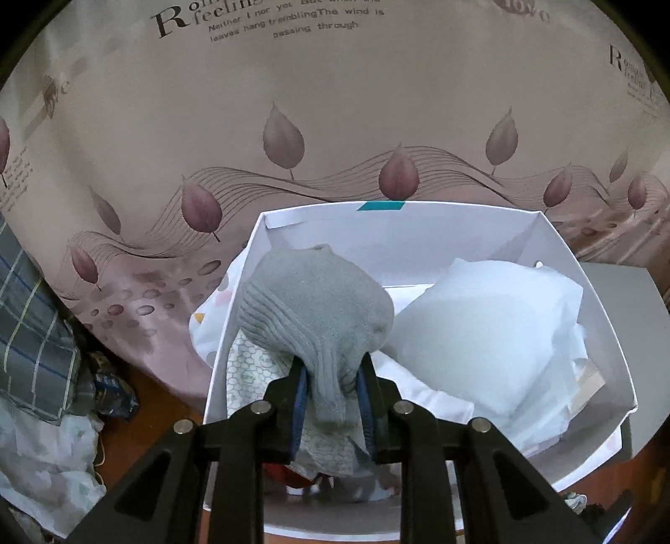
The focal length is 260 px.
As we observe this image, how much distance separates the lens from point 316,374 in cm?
10.3

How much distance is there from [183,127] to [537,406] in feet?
1.40

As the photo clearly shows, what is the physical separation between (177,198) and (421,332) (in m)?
0.35

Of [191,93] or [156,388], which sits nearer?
[191,93]

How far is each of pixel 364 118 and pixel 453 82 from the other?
11.8cm

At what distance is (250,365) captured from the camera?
0.14m

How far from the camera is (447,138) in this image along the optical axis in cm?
26.1

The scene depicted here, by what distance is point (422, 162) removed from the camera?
0.30 meters

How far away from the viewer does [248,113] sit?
239 mm

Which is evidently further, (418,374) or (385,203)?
(385,203)

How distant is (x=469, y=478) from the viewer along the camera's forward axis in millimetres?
49

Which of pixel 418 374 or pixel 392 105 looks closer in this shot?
pixel 418 374

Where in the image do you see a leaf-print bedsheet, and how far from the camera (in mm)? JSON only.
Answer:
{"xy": [335, 104], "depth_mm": 235}

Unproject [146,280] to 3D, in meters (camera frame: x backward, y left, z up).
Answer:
(-0.375, 0.331, 0.014)

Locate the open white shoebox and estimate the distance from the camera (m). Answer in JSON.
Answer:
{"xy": [459, 221], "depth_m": 0.218}

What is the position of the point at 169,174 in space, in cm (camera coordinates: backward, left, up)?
(-27.3, 21.8, 15.5)

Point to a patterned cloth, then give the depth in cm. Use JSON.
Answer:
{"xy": [255, 368], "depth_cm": 14.0}

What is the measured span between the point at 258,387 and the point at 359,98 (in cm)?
29.2

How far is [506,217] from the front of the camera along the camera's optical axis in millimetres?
209

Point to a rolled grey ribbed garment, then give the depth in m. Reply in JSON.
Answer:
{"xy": [313, 310], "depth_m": 0.106}

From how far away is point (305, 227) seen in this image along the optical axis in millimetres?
229
